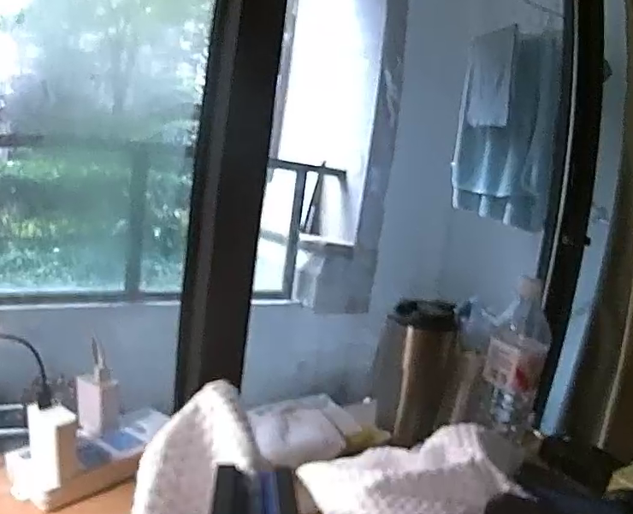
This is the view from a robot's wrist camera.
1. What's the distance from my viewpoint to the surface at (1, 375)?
20.9 inches
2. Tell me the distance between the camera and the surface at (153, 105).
23.6 inches
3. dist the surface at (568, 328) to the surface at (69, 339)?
42.6 inches
